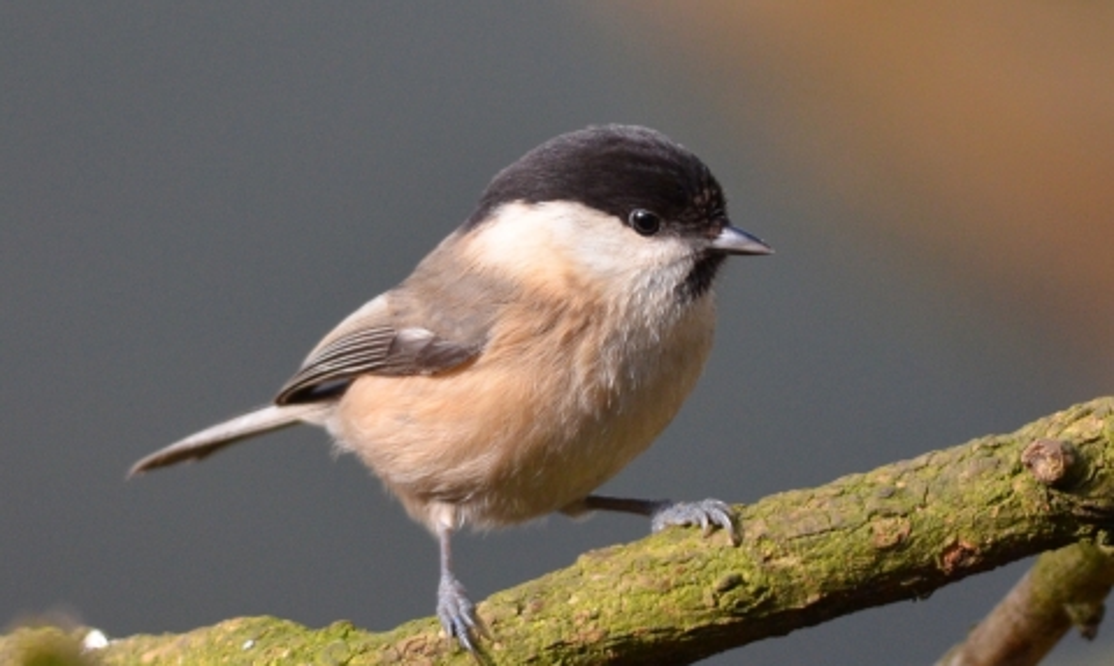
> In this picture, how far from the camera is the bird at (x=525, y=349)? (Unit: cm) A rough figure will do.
30 cm
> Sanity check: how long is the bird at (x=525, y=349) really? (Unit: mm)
103 mm
